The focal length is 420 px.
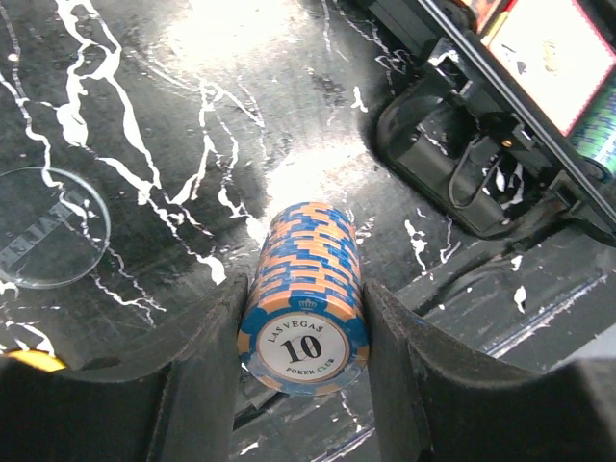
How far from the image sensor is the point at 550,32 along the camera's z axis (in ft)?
0.841

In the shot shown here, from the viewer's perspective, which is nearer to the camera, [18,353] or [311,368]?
[311,368]

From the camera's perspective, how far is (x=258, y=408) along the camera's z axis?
289 mm

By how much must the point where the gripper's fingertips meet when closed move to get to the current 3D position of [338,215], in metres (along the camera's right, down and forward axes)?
(0.014, -0.026, 0.022)

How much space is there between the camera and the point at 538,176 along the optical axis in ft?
0.904

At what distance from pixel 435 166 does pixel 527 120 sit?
5.7cm

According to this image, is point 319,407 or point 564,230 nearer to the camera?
point 319,407

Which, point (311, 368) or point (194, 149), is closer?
point (311, 368)

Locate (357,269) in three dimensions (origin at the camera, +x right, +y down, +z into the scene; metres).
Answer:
(0.018, 0.014, 0.149)

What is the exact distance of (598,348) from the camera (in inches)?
14.96

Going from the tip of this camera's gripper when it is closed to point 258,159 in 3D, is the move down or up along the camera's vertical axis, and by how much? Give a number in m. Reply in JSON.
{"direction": "up", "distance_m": 0.061}

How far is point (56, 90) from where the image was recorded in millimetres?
207

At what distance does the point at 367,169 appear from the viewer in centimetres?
26.9

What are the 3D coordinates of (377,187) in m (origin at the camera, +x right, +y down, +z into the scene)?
(0.046, -0.029, 0.274)

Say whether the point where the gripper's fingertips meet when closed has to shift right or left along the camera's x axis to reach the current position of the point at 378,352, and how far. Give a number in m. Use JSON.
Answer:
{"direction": "right", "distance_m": 0.020}

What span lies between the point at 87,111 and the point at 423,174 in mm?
194

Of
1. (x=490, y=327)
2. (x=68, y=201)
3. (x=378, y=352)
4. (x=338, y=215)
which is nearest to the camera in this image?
(x=378, y=352)

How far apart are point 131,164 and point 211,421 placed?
0.556ft

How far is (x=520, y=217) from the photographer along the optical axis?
280 millimetres

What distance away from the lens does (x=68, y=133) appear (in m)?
0.212

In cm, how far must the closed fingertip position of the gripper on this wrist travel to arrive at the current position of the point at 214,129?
12.5

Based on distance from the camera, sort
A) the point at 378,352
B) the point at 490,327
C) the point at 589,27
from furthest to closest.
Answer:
the point at 490,327 > the point at 589,27 > the point at 378,352

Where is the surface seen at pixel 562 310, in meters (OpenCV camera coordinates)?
(0.218, 0.068, 0.352)

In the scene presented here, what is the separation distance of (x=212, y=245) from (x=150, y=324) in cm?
6.0

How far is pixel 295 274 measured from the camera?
127mm

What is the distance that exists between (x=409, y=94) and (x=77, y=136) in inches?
7.04

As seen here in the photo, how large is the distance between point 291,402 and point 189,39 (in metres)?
0.241
